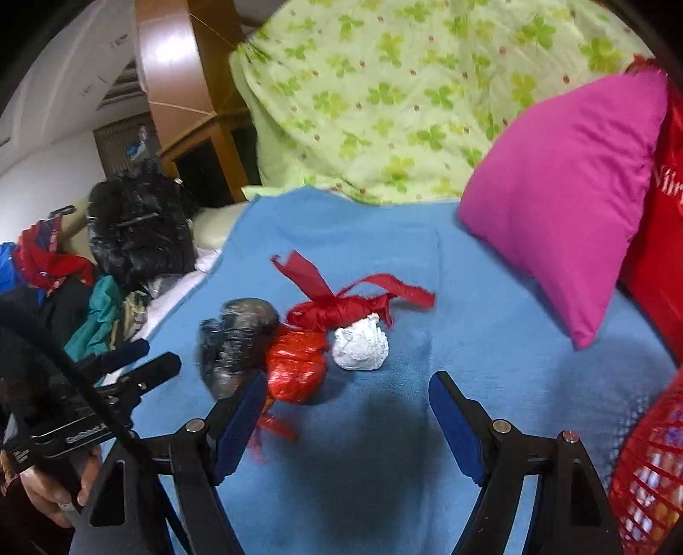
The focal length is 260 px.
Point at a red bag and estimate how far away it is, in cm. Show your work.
Position in the image: (295, 363)
Edge pixels: (266, 362), (325, 369)
Apparent span = √((325 - 266)² + (369 - 362)²) = 59 px
Actual span ≈ 5.6 cm
Depth = focal length · actual span / apparent span = 260 · 5.6 / 59 = 24.7 cm
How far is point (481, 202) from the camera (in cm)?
34.4
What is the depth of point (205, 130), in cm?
73.0
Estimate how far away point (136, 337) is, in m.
0.454
